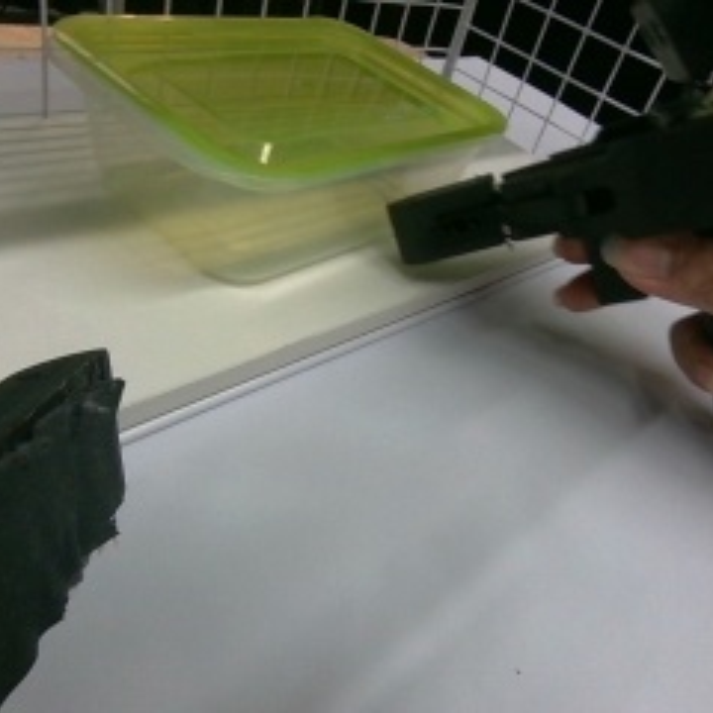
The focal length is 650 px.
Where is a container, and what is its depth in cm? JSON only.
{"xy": [248, 170], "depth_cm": 18.3}
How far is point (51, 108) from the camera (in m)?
0.27
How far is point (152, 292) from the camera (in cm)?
20.3
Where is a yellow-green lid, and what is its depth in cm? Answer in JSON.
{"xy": [289, 99], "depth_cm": 30.6}
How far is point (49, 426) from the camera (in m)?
0.07
